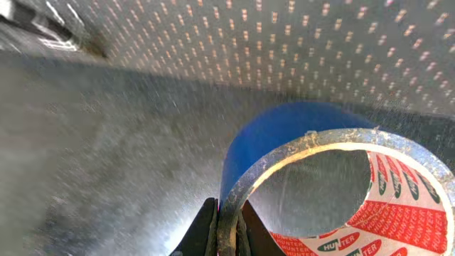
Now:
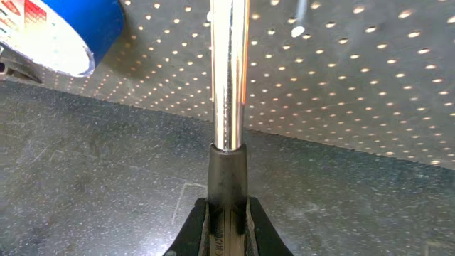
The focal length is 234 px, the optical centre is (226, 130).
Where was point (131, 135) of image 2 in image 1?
[218, 115]
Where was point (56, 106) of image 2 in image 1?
[126, 86]
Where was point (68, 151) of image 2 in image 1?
[148, 136]
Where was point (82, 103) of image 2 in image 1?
[154, 82]
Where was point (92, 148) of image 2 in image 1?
[174, 132]
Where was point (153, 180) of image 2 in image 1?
hidden
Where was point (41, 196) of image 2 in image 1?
[127, 184]
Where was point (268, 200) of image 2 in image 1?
hidden
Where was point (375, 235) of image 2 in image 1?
out of view
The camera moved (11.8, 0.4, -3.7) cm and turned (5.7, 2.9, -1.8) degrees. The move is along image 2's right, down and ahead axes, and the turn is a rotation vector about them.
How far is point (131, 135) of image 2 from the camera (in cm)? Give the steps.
In image 1: (218, 115)
Lens distortion: small
Without the rotation = (218, 115) rotated by (-5.7, -2.9, 1.8) degrees = (206, 138)
Parallax in x = 206 - 131 = 75 px
Pixels from centre = 206 - 226 = -20 px
Depth = (focal length * move right - pixels from centre * move ahead) / parallax = (234 * 11.8 - (-20) * (-3.7)) / 75 = (2761.2 - 74) / 75 = 2687.2 / 75 = 35.8 cm
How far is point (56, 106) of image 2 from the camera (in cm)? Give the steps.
In image 1: (126, 86)
Lens distortion: small
Without the rotation = (126, 86) rotated by (-5.7, -2.9, 1.8) degrees = (114, 106)
Parallax in x = 114 - 56 = 58 px
Pixels from centre = 114 - 226 = -112 px
Depth = (focal length * move right - pixels from centre * move ahead) / parallax = (234 * 11.8 - (-112) * (-3.7)) / 58 = (2761.2 - 414.4) / 58 = 2346.8 / 58 = 40.5 cm
